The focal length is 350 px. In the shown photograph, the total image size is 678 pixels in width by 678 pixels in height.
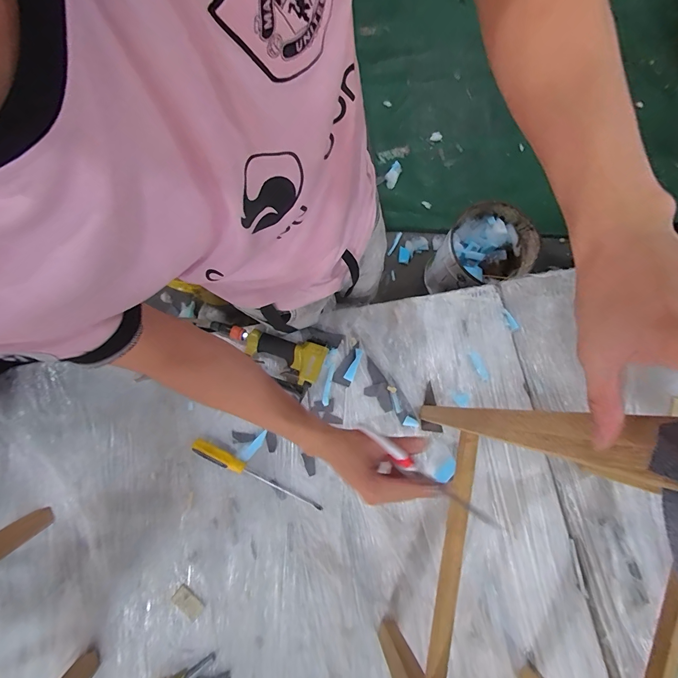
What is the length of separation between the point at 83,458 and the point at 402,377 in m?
0.682

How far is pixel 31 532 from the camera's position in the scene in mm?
588

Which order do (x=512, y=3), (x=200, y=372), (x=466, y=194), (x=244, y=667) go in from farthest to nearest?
(x=466, y=194) → (x=244, y=667) → (x=200, y=372) → (x=512, y=3)

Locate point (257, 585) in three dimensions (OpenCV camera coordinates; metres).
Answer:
(-0.160, 0.483, 0.686)

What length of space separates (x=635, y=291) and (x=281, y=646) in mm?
829

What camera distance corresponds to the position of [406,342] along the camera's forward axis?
0.780 m

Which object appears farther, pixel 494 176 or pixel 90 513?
pixel 494 176

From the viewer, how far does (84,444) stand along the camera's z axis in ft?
2.369

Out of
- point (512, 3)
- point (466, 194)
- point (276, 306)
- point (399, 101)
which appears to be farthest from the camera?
point (399, 101)

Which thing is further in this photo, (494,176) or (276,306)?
(494,176)

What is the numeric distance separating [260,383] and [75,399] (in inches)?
21.24

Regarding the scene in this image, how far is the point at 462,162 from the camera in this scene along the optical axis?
1519 mm

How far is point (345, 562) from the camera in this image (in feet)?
2.285

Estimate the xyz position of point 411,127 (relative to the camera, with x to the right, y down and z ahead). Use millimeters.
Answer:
(329, -962, 1587)

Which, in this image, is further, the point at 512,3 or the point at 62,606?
the point at 62,606

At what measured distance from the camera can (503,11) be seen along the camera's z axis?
0.240 m

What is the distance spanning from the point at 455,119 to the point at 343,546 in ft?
5.601

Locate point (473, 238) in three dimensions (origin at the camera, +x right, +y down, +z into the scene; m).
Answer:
(0.455, -0.339, 1.183)

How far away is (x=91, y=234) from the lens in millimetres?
196

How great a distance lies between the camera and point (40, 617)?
2.223 feet

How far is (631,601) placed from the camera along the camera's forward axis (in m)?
0.696

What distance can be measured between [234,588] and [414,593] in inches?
13.89

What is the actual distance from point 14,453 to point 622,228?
1019 millimetres
